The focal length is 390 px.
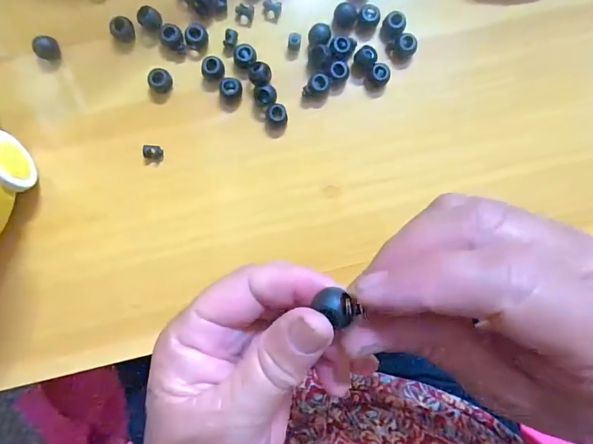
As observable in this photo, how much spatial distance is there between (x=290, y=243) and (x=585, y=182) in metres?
0.23

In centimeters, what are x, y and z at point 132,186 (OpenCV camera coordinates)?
(-11.5, -2.5, 27.5)

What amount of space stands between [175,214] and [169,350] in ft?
0.46

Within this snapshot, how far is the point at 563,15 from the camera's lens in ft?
0.96

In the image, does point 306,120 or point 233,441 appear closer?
point 233,441

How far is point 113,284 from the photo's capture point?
284 millimetres

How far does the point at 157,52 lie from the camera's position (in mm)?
274

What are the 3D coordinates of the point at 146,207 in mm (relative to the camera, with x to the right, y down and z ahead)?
(-107, -11, 279)

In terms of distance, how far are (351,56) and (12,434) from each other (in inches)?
41.26

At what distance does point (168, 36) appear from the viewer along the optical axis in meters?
0.26

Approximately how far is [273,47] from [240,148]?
75 millimetres

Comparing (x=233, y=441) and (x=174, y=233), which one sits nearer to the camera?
(x=233, y=441)

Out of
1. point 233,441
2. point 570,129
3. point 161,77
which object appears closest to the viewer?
point 233,441

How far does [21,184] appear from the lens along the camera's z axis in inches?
9.85

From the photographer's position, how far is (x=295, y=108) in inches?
10.90

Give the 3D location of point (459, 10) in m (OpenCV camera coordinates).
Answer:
(0.120, -0.156, 0.290)

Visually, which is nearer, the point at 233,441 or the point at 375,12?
the point at 233,441

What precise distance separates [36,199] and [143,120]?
0.09 metres

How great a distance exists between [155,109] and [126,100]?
21 mm

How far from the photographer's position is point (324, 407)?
0.993 feet

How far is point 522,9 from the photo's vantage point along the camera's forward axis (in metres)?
0.29

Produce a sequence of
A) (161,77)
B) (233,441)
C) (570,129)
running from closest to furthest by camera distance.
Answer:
(233,441), (161,77), (570,129)

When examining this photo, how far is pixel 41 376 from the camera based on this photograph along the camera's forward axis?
0.27 metres
